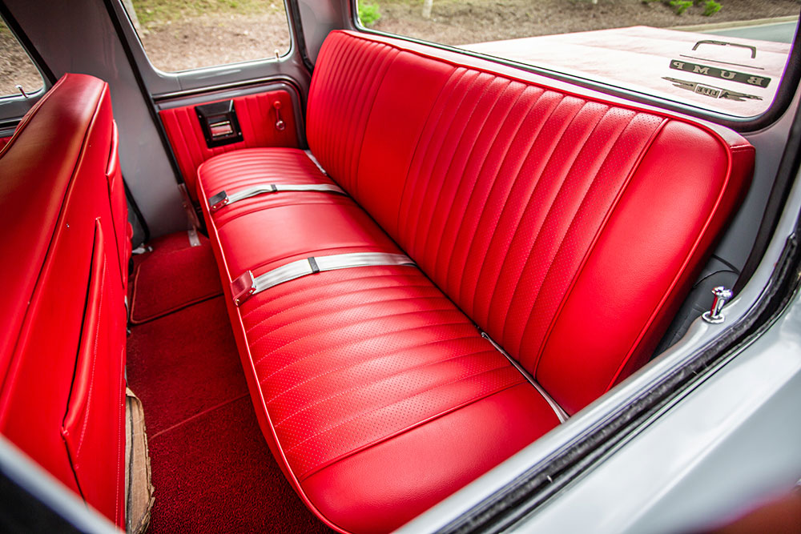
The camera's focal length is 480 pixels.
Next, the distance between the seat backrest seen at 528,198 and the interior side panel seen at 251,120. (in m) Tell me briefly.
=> Just about 1.61m.
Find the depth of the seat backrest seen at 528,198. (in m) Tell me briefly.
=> About 1.09m from the camera.
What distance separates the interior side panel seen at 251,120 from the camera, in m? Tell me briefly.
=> It's 2.25m away.
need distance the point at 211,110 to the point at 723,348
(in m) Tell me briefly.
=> Around 2.09m, point to point.
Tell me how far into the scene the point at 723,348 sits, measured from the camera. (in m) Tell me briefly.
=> Close to 0.76m.
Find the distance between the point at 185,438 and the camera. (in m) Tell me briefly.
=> Maybe 1.42m.
